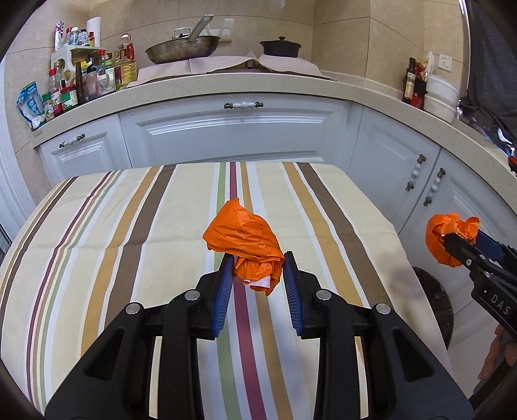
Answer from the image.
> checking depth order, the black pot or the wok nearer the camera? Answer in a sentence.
Between the black pot and the wok, the one closer to the camera is the wok.
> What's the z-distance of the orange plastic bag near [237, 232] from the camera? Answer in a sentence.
The orange plastic bag near [237, 232] is at a depth of 4.5in.
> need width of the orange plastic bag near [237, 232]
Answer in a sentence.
The orange plastic bag near [237, 232] has a width of 1.2in.
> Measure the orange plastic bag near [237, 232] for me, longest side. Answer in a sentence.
The physical length of the orange plastic bag near [237, 232] comes to roughly 2.0in.
